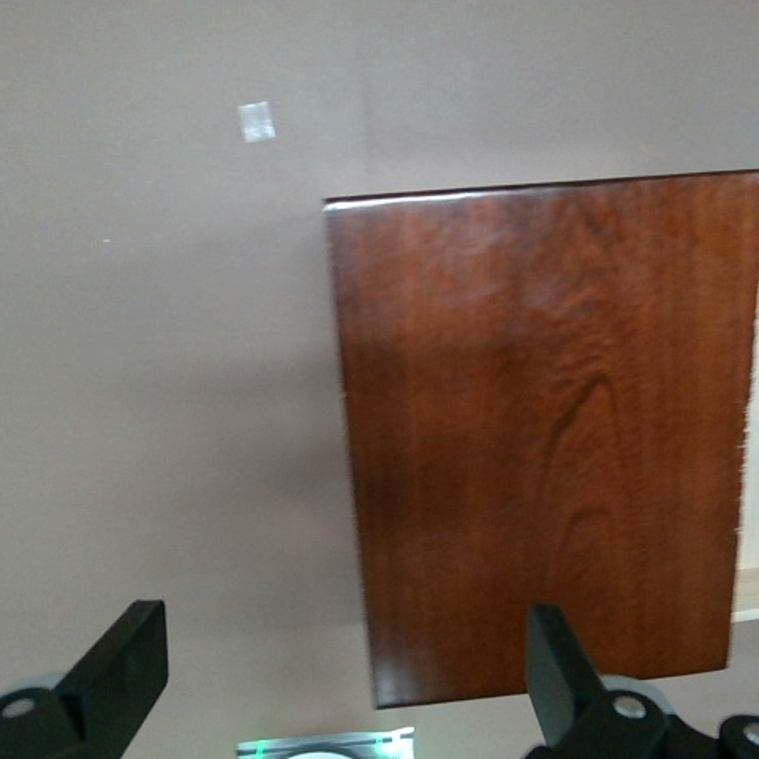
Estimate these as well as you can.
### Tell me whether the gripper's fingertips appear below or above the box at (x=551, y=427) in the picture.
below

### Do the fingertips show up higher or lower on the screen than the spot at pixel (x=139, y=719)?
higher

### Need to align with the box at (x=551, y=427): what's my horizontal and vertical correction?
right: 11.1 centimeters; up: 1.8 centimeters

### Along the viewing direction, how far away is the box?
roughly 37.9 centimeters

